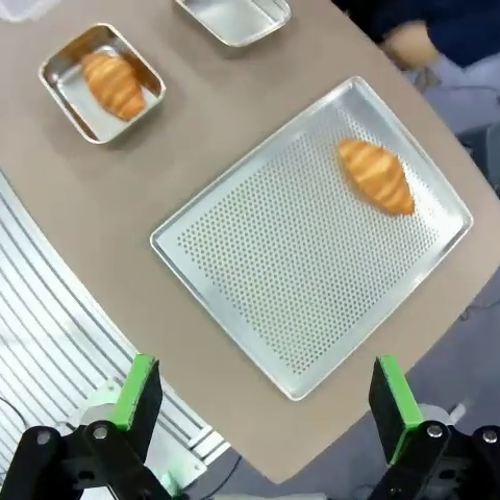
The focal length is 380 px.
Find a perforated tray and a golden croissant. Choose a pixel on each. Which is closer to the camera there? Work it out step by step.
Perforated tray: at (293, 263), depth ≈ 51.8 cm
Golden croissant: at (110, 78), depth ≈ 45.0 cm
Compare the depths: 45.0 < 51.8
Answer: golden croissant
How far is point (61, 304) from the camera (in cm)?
60.1
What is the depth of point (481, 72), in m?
1.60
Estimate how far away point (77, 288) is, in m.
0.61
